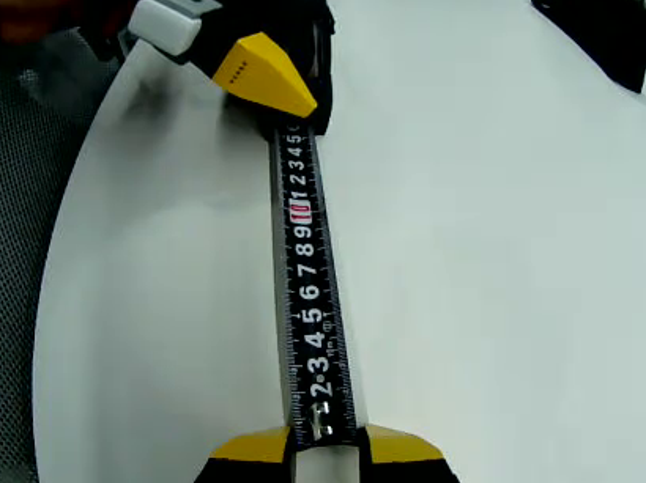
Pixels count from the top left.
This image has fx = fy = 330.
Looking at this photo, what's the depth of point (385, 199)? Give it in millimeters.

171 millimeters

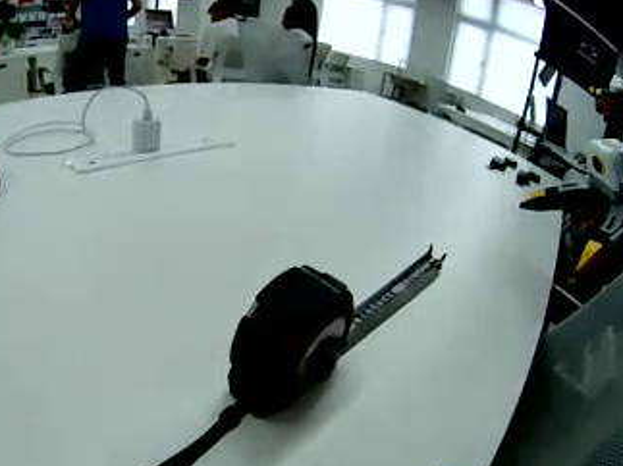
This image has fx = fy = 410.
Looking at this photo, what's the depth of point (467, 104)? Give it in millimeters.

5131 millimeters

